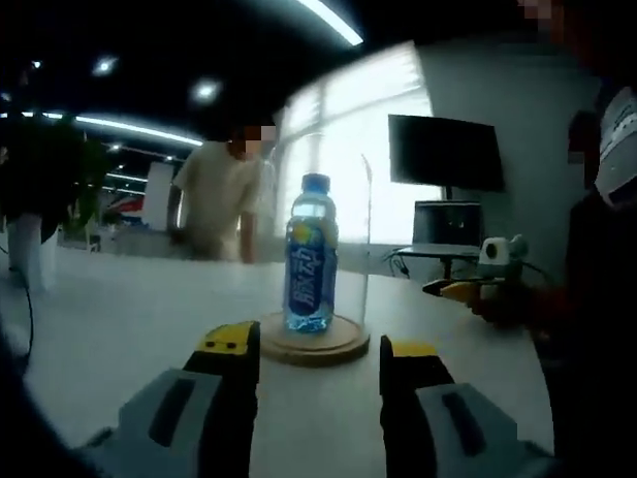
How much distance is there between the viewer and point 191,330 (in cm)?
25.5

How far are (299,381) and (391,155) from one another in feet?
3.39

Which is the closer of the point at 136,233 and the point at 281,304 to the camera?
the point at 281,304

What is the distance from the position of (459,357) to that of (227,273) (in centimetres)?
80.9

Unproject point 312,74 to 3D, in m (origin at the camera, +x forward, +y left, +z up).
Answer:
(2.352, 0.101, 2.206)

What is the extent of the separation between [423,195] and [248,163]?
1.12m

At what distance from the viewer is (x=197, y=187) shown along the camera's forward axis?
41.90 inches

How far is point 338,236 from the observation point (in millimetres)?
289

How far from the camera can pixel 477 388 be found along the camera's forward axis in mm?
132

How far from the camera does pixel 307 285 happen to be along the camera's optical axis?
0.900 feet

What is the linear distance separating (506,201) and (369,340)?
47.18 inches

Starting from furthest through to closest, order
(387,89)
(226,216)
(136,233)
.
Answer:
1. (387,89)
2. (226,216)
3. (136,233)

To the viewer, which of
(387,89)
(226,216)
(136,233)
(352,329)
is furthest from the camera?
(387,89)

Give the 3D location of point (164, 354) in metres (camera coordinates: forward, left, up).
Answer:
(0.175, 0.173, -0.130)

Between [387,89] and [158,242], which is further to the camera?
[387,89]

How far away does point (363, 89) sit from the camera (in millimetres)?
1726

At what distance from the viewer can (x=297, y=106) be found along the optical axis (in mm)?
2486

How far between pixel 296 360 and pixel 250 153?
1146 mm

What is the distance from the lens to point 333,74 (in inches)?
80.93

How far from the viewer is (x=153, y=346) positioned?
18.1 cm

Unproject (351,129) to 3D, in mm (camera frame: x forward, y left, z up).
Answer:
(1810, -296, 997)

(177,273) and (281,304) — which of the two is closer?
(281,304)

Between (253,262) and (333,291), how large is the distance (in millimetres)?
988
